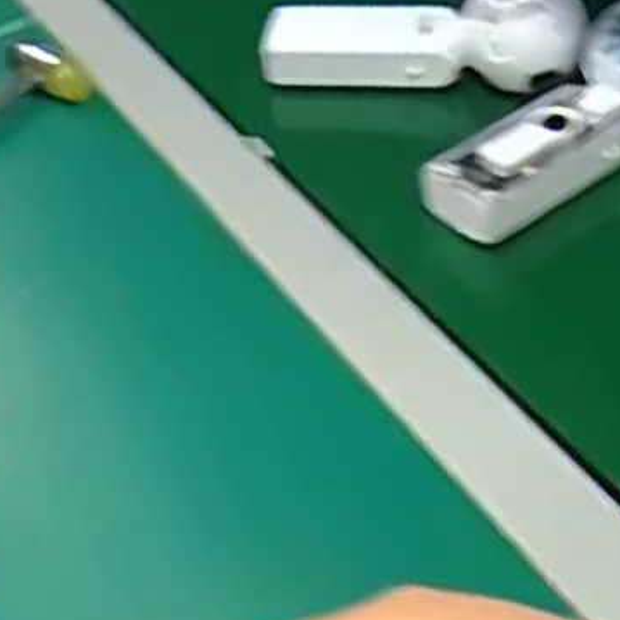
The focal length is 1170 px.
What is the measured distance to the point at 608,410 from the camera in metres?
0.707

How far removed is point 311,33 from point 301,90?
0.037 meters

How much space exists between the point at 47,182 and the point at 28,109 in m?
0.084

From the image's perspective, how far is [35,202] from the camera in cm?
60.3

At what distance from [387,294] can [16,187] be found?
0.779 ft

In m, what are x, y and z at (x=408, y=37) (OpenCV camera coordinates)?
(0.054, -0.150, 0.633)

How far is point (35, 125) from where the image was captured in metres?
0.660

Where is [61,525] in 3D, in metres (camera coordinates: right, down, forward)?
(-0.126, 0.109, 0.596)

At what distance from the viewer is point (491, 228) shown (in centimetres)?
54.7

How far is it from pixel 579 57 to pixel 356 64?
12.3cm

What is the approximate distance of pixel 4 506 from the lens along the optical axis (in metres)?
0.583

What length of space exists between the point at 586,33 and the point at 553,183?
0.098 meters

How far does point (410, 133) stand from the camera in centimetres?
66.6

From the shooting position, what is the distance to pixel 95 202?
0.596 meters

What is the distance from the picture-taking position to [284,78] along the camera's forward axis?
0.664 meters

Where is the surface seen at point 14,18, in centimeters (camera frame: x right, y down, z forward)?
(-19.4, -19.1, 75.0)

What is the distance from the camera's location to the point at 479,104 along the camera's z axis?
25.49 inches

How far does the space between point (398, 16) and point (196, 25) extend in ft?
2.136
